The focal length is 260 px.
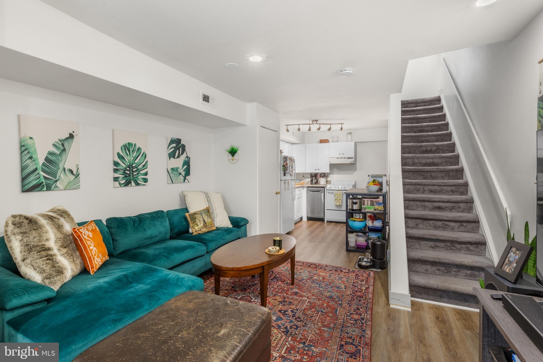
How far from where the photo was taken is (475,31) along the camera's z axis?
85.0 inches

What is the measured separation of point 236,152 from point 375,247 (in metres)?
2.52

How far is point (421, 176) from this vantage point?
392cm

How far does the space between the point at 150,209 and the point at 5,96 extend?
5.88 ft

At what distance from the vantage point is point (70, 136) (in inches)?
101

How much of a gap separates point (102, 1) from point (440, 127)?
15.9ft

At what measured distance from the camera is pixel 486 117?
9.49 ft

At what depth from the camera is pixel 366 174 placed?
277 inches

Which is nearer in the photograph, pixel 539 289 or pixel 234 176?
pixel 539 289

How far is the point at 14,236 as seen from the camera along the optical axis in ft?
5.91

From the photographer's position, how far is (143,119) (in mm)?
3367

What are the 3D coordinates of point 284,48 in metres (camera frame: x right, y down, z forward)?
(0.12, -1.20, 2.39)

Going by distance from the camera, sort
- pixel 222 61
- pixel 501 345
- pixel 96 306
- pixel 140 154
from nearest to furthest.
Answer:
pixel 501 345 → pixel 96 306 → pixel 222 61 → pixel 140 154

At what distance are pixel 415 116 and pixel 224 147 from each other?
346 cm

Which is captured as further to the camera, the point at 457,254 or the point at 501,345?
the point at 457,254

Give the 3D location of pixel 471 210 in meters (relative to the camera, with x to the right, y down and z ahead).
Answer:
(2.52, 0.37, 3.33)

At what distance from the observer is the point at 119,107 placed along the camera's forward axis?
121 inches

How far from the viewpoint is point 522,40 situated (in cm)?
216

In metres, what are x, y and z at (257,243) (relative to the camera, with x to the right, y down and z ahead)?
(-0.16, 0.71, 2.98)

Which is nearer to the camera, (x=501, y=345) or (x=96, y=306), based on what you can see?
(x=501, y=345)

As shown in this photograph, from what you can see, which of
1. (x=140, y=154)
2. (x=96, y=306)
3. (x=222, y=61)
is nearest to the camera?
(x=96, y=306)

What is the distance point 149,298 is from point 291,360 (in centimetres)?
106

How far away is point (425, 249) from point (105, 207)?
3.69 metres
